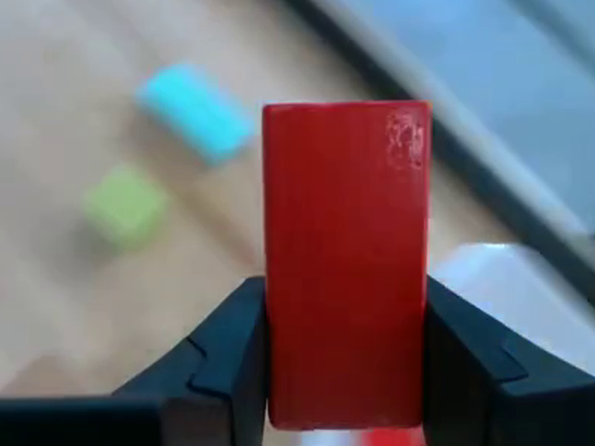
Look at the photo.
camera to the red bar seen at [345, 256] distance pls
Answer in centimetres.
~8.8 centimetres
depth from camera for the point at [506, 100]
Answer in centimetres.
~150.2 centimetres
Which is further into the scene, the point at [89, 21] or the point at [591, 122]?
the point at [591, 122]
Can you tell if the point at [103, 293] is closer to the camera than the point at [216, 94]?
yes
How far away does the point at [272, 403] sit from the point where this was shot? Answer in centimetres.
~9.0 centimetres
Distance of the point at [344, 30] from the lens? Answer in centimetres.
~33.2 centimetres
